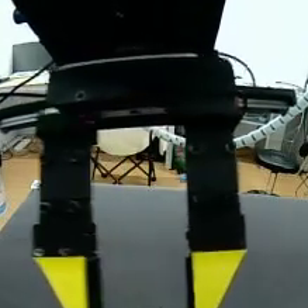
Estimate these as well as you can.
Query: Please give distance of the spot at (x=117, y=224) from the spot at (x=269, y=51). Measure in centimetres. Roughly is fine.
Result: 267
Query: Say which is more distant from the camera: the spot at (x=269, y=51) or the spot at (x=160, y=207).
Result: spot at (x=269, y=51)
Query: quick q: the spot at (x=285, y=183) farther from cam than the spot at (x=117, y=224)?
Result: yes
